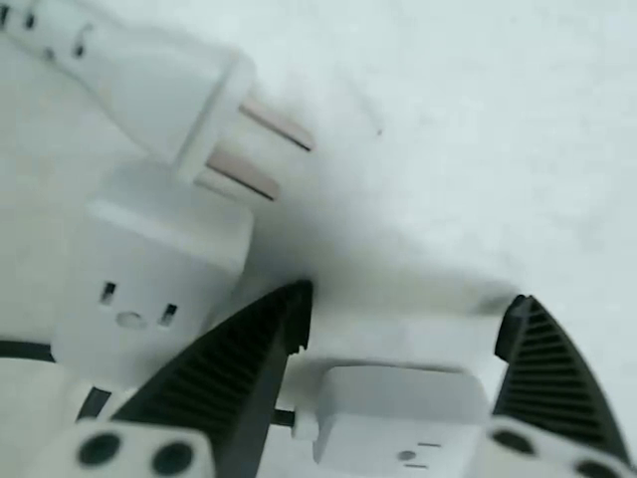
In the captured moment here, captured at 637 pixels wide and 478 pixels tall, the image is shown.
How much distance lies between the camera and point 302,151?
96mm

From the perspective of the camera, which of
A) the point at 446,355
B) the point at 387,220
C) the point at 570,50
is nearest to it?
the point at 570,50

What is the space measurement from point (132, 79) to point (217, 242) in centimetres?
3.4

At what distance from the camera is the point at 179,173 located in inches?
3.24

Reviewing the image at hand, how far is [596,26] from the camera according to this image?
0.082 meters

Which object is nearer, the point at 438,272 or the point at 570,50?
the point at 570,50

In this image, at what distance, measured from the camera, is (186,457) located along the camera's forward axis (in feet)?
0.233

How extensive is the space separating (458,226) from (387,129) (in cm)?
3.1

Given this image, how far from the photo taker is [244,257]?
94 mm

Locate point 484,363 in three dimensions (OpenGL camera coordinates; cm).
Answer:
(5.3, -4.1, -14.2)

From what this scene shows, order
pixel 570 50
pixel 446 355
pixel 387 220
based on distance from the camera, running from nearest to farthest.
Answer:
pixel 570 50 < pixel 387 220 < pixel 446 355

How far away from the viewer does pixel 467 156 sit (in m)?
0.096

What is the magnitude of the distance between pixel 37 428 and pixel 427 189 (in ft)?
0.504

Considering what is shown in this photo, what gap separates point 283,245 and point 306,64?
45mm

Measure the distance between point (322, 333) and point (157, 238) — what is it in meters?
0.064

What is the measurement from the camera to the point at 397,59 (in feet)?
0.275

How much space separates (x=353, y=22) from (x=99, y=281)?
7.0 cm

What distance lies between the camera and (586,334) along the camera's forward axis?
0.133 metres

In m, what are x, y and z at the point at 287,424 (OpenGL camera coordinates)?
(-0.009, -0.066, -0.157)

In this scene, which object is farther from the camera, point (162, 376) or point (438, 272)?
point (438, 272)

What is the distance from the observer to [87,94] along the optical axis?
8.5cm

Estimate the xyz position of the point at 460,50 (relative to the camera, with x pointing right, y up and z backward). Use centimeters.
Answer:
(2.7, 3.3, -8.3)
